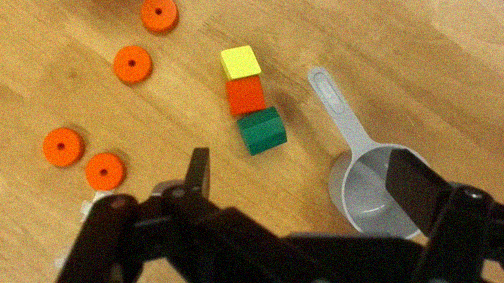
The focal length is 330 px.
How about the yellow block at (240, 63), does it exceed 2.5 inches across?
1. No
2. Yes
1
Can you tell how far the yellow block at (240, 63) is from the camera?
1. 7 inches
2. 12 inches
2
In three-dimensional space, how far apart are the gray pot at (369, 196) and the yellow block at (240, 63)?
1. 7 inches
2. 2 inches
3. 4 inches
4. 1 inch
1
